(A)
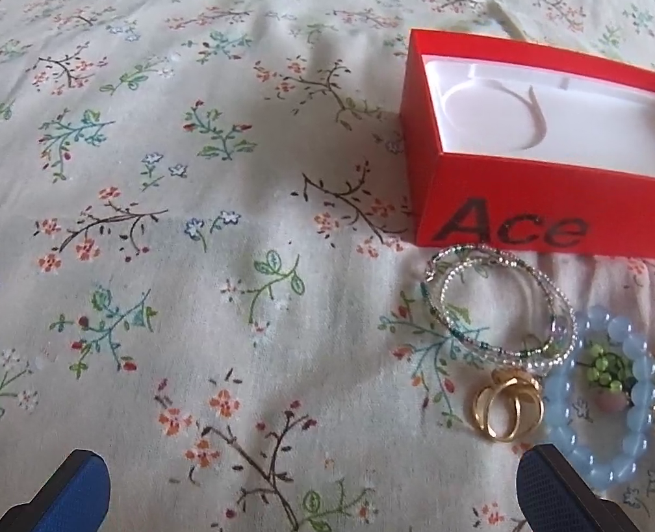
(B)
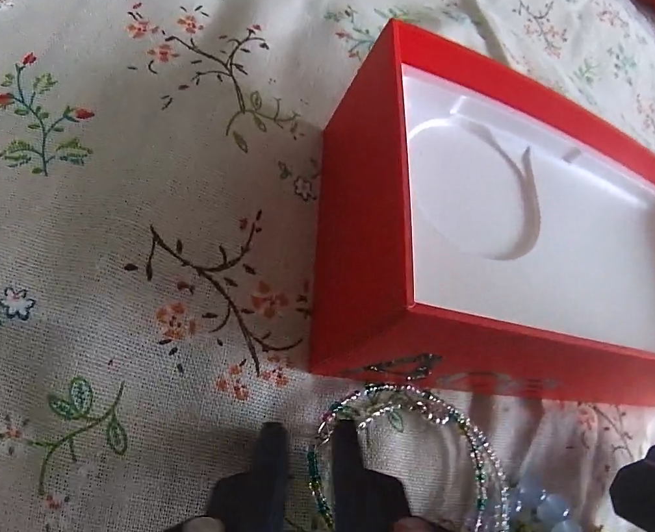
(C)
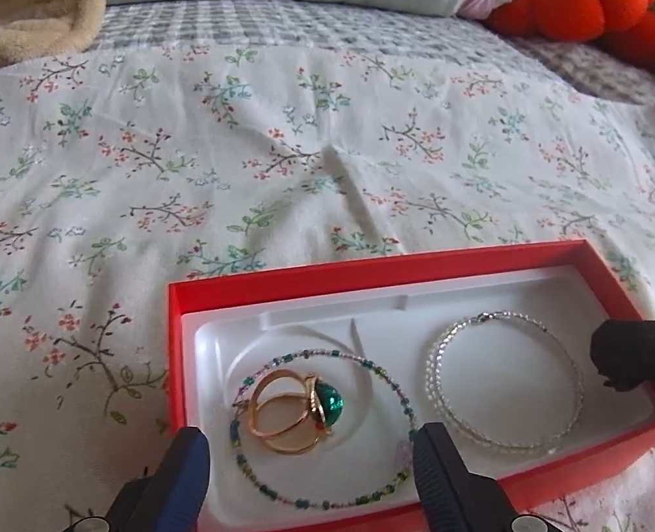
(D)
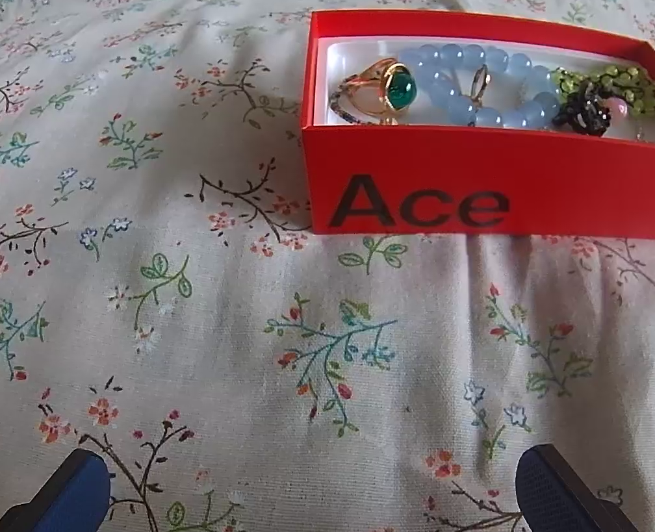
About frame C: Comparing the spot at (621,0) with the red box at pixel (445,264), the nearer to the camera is the red box at pixel (445,264).
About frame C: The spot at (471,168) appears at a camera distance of 38.1 cm.
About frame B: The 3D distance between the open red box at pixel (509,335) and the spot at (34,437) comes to 11.1 cm.
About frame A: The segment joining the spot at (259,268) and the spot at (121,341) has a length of 6.2 cm.
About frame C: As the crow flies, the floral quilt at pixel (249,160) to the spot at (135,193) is 8.9 cm.
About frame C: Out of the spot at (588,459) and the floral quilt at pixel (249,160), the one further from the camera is the floral quilt at pixel (249,160).
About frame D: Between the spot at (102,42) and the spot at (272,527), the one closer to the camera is the spot at (272,527).
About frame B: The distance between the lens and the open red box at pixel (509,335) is 9.8 cm.
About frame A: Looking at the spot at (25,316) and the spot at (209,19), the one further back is the spot at (209,19).
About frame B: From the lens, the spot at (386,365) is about 12.1 cm away.
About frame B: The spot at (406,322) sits 9.3 cm from the camera.
